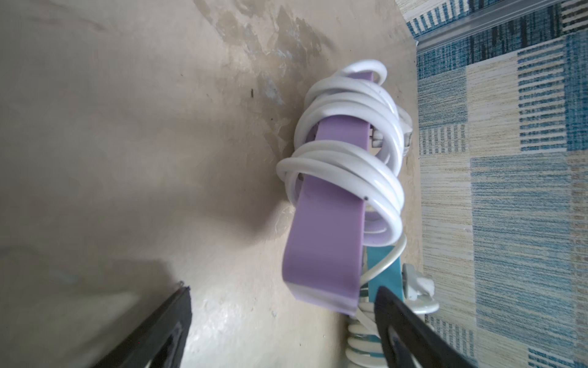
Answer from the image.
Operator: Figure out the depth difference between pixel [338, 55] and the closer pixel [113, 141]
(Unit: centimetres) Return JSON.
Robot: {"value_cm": 13.6}
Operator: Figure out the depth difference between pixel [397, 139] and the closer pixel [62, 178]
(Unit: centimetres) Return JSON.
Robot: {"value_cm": 5.8}
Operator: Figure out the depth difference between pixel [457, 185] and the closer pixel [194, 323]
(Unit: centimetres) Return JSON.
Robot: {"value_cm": 43.1}
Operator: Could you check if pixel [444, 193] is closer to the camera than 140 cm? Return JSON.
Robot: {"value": true}
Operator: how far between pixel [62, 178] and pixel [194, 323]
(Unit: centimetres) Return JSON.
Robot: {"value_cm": 8.1}
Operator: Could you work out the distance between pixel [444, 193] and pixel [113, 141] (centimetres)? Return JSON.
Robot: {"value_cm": 68.9}
